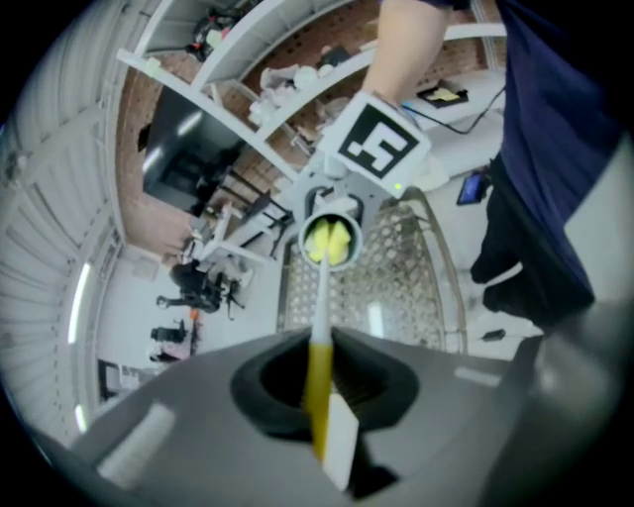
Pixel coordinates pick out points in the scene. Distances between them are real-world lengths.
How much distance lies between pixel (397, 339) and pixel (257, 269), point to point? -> 1.96 m.
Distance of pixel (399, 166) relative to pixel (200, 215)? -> 1.76 m.
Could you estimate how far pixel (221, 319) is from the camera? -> 2.25 m.
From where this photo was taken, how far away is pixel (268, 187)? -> 1.60 m.
